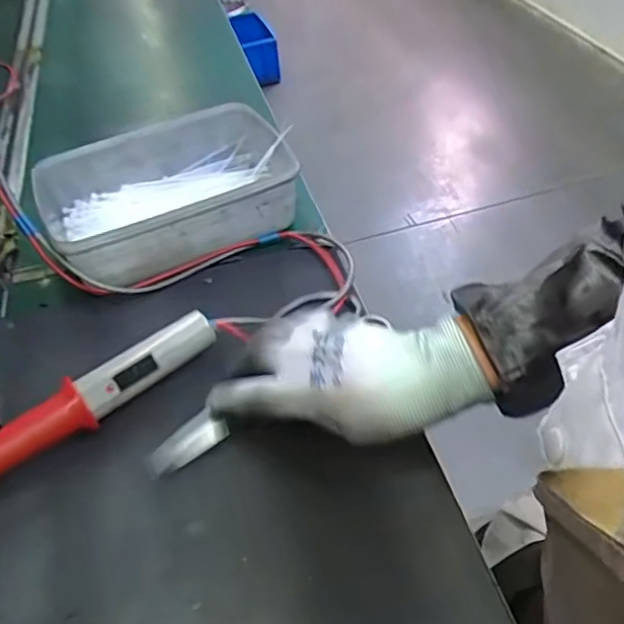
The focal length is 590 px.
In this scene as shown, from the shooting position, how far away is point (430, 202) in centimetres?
175.9

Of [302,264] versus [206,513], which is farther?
[302,264]

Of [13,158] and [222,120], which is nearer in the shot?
[222,120]

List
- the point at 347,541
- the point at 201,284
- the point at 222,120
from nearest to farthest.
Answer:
the point at 347,541 → the point at 201,284 → the point at 222,120

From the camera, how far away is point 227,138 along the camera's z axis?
0.62 meters

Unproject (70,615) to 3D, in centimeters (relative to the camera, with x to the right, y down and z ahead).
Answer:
(-14.0, 17.6, 34.0)

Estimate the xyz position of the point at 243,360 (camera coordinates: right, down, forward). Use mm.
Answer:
(-47, 33, 403)

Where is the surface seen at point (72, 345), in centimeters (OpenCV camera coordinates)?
(-21.0, 3.0, 51.4)

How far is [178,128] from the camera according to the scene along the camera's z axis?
605mm

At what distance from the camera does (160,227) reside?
49.2cm

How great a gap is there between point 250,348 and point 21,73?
0.72 m

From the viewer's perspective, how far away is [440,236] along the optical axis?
162.8 centimetres

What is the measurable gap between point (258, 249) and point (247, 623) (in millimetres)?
316

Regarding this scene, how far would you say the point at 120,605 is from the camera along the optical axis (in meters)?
0.34

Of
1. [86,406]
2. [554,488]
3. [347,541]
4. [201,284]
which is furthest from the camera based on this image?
[201,284]

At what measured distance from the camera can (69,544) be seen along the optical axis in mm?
366

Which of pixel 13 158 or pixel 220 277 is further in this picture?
pixel 13 158

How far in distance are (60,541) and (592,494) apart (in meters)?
0.32

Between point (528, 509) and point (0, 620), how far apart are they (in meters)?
0.34

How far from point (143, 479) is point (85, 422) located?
0.06 metres

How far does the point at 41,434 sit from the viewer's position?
1.284 ft

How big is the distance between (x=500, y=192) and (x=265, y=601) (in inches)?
67.05

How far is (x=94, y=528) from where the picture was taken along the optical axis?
1.223ft
